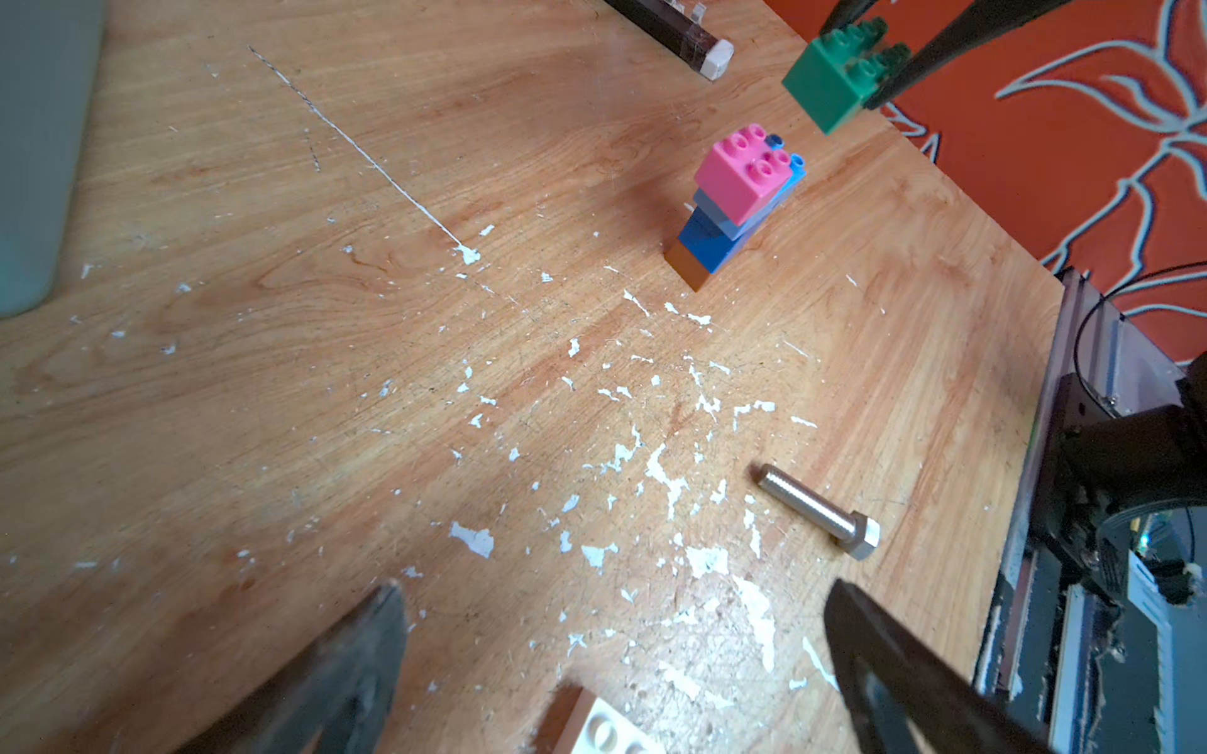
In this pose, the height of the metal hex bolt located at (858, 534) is 22 millimeters.
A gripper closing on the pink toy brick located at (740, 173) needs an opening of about 40 millimeters.
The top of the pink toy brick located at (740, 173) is 86 millimeters above the work surface.
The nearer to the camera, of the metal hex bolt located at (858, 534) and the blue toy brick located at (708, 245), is the metal hex bolt.
